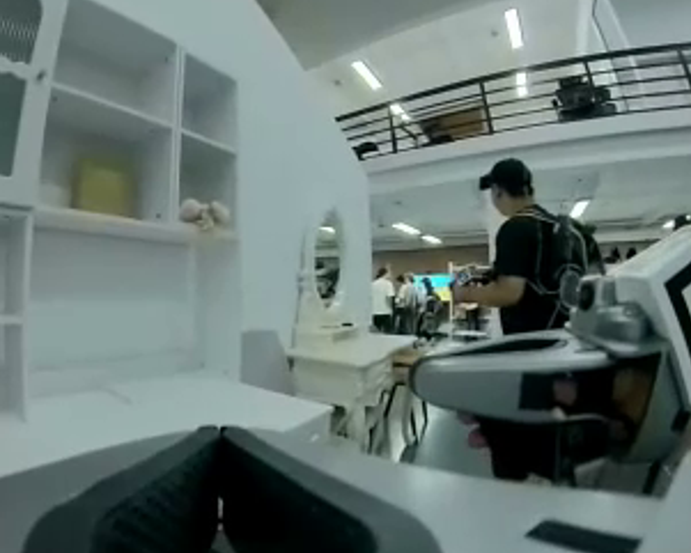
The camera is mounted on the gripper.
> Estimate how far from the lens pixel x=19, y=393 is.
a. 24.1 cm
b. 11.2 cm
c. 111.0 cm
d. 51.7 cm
d
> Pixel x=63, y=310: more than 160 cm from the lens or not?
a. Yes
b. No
b
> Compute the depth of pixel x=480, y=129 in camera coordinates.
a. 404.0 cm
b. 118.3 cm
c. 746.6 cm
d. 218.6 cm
a
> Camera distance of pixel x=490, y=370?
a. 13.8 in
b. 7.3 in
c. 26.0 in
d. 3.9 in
b
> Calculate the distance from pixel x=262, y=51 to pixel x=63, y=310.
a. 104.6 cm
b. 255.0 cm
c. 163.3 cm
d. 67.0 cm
c
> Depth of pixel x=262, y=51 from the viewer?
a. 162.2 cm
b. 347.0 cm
a
